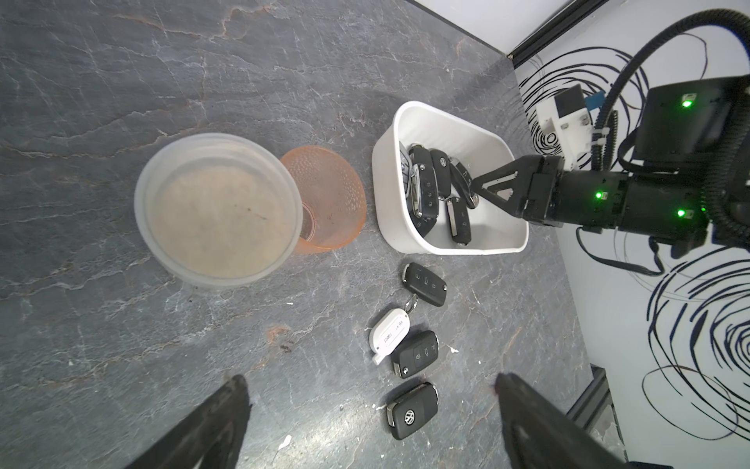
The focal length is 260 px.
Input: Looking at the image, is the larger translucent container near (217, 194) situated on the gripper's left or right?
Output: That's left.
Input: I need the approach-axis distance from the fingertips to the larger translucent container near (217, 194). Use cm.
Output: 4.7 cm in the pointing direction.
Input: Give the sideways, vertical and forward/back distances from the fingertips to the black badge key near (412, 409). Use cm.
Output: 4.3 cm right, 18.4 cm down and 10.5 cm forward in the hand's frame.
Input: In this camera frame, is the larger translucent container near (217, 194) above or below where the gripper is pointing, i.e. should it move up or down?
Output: The answer is up.
